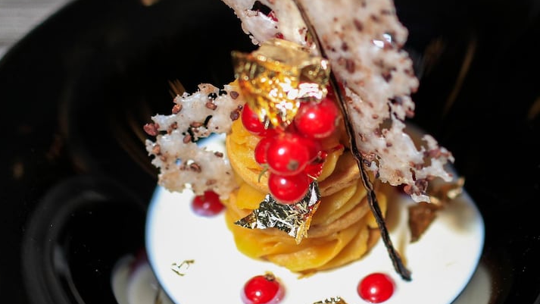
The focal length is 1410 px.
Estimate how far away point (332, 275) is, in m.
0.41
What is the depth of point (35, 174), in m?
0.41
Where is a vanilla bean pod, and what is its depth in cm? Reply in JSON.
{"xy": [334, 80], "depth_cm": 38.2}
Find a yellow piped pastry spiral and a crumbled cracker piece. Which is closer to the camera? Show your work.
Yellow piped pastry spiral: at (327, 223), depth ≈ 40.5 cm
Crumbled cracker piece: at (333, 16), depth ≈ 36.7 cm
Compare the depths: 36.7 < 40.5
Closer: crumbled cracker piece
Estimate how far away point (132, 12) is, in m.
0.47
